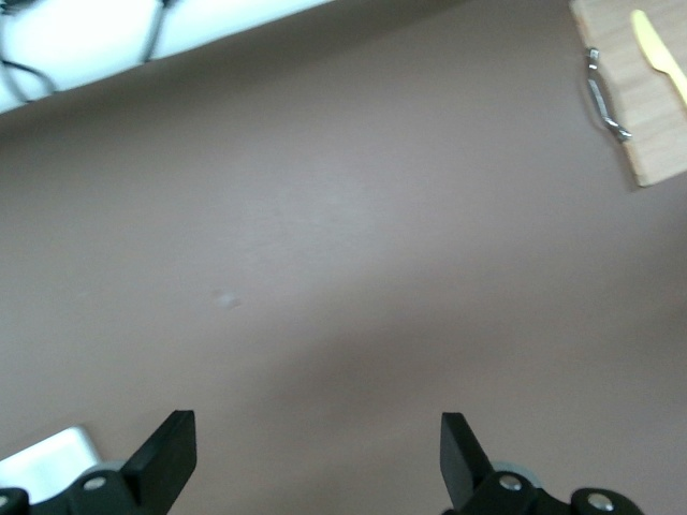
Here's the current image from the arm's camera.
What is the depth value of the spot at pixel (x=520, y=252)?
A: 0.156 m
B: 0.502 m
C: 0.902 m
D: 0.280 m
B
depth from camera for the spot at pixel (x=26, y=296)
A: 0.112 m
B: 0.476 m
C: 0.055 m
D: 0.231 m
B
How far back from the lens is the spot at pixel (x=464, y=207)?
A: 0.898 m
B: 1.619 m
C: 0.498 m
C
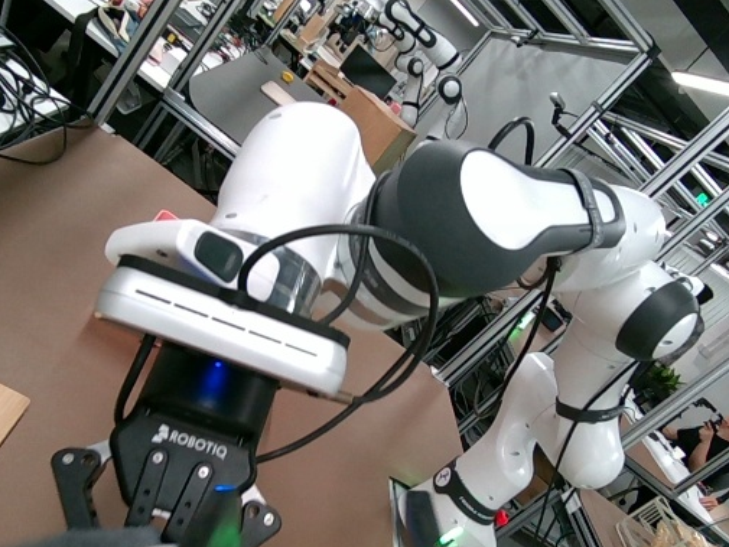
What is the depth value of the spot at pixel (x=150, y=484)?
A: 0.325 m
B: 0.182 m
A
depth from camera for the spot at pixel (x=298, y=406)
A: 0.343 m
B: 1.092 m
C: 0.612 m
B
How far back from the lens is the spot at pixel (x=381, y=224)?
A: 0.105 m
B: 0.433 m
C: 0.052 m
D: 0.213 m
B
